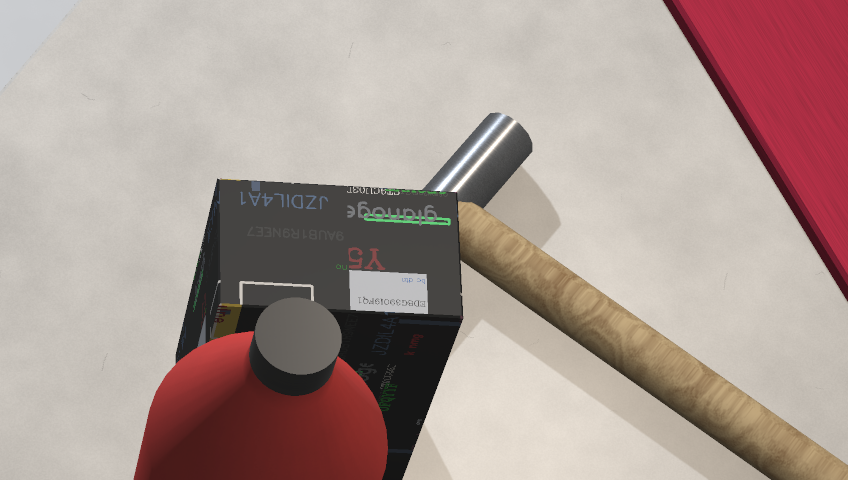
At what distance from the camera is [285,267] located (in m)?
1.397

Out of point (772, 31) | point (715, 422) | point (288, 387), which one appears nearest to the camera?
point (288, 387)

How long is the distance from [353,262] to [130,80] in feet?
0.811

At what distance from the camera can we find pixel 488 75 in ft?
5.402

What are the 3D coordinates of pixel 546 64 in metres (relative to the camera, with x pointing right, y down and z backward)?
(0.058, -0.083, -1.655)

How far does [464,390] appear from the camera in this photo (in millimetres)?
1560

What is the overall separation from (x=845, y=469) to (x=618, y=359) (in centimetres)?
11.1

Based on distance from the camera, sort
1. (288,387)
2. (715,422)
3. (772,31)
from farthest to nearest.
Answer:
1. (772,31)
2. (715,422)
3. (288,387)

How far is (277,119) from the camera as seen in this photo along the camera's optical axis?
1614 mm

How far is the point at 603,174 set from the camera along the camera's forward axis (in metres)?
1.630

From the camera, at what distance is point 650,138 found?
5.396 feet

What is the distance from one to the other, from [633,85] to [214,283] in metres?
0.327

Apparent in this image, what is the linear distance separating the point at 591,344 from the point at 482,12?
0.620 feet

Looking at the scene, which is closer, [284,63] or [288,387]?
[288,387]

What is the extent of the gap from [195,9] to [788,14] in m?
0.284

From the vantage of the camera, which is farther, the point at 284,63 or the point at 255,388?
the point at 284,63

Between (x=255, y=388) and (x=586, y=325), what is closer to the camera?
(x=255, y=388)

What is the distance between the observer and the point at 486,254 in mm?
1572

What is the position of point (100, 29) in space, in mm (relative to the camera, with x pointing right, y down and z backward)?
(-149, -97, -1622)

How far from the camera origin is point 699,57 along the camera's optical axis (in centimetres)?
166.8

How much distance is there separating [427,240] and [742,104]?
284mm

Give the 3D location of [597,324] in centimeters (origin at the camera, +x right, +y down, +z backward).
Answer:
(7.7, 3.8, -156.2)

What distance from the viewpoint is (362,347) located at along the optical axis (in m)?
1.419
